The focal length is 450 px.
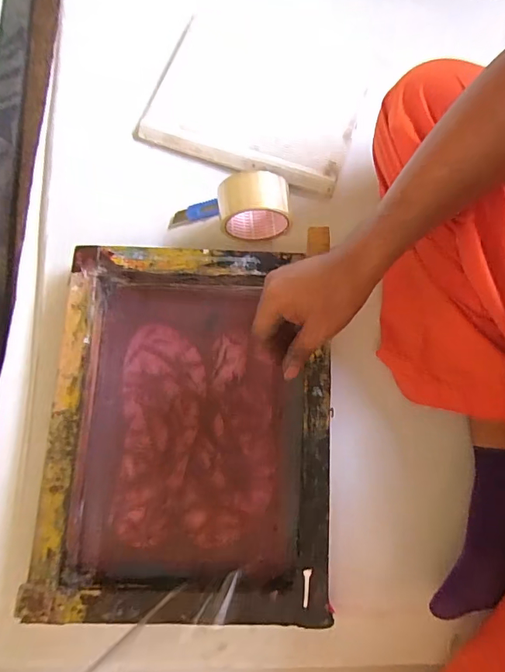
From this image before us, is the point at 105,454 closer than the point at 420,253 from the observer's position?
No

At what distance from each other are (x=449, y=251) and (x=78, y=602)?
0.52 meters

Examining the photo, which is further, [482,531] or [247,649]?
[247,649]

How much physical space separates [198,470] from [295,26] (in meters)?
0.69

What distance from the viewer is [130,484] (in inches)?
20.61

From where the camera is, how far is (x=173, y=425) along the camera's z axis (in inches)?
21.31

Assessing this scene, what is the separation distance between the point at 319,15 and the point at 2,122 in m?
0.52

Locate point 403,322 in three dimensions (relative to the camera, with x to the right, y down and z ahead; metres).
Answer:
(0.178, -0.016, 0.496)

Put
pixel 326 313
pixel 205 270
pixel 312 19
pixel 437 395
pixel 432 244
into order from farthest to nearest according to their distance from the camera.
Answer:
pixel 312 19, pixel 205 270, pixel 437 395, pixel 432 244, pixel 326 313

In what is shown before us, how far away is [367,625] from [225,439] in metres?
0.26

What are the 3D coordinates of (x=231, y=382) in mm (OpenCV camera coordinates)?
(-19, 55, 549)

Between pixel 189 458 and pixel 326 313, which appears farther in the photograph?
pixel 189 458

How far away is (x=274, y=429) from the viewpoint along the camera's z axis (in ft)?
1.74

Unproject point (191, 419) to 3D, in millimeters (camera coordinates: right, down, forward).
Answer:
(-66, 98, 544)

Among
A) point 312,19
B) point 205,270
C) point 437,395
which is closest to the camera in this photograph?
point 437,395

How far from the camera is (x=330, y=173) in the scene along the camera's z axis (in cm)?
57.7

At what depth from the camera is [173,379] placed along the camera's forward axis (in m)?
0.55

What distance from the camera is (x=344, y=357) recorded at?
0.54 metres

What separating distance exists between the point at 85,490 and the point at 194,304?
0.783ft

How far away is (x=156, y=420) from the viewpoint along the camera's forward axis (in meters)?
0.54

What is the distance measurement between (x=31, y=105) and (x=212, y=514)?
67.6 centimetres

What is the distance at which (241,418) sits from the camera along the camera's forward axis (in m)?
0.54

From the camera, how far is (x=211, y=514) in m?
0.51
